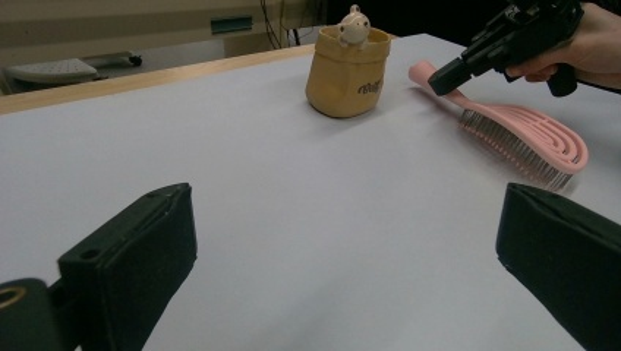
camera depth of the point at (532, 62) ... 0.315m.
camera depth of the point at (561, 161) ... 0.256m.
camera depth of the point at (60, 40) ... 1.108m.
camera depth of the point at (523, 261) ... 0.081m.
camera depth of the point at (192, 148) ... 0.273m.
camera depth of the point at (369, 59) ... 0.306m.
